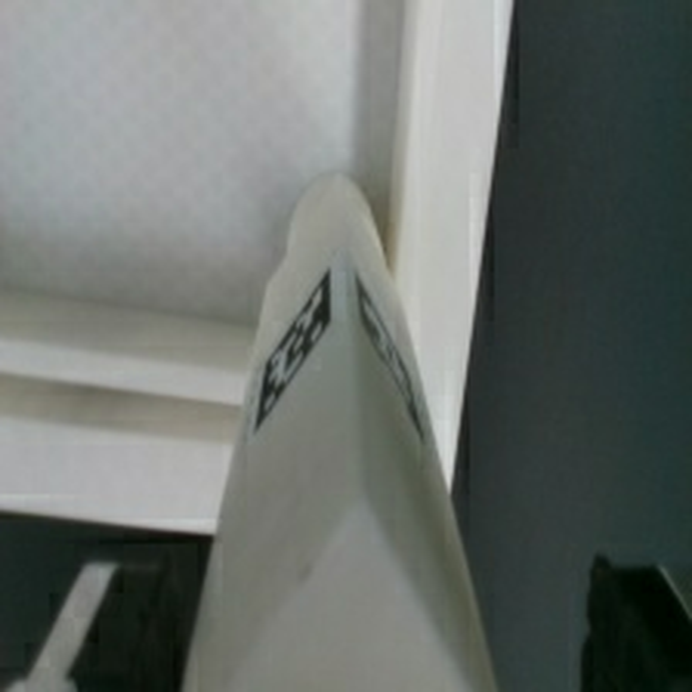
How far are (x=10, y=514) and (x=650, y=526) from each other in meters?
0.267

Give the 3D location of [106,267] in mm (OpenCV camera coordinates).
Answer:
(-87, -15, 174)

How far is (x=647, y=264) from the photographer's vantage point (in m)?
0.190

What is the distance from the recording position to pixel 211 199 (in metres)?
0.171

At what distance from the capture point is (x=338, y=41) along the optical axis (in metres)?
0.163

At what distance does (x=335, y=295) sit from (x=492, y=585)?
5.91 inches

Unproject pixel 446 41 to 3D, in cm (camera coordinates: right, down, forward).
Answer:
(2.7, -4.8, 14.1)

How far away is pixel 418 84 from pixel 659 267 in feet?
0.376

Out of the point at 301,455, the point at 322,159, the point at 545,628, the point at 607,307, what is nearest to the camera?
the point at 301,455

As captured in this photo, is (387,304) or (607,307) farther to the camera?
(607,307)

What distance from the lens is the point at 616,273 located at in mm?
190

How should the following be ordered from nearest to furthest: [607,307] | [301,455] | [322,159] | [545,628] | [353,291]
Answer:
1. [301,455]
2. [353,291]
3. [322,159]
4. [607,307]
5. [545,628]

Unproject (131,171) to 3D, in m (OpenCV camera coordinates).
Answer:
(-0.075, -0.033, 0.168)

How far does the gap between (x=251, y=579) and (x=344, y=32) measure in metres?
0.125

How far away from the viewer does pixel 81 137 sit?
0.164 metres

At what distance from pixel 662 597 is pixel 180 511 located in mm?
137

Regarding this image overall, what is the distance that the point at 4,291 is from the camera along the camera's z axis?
17.0cm

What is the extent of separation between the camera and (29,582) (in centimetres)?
19.9

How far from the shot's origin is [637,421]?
20.4cm

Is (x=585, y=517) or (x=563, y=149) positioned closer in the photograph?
(x=563, y=149)

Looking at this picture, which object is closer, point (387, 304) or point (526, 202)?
point (387, 304)

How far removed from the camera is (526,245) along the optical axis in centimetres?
18.5

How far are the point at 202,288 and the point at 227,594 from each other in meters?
0.119
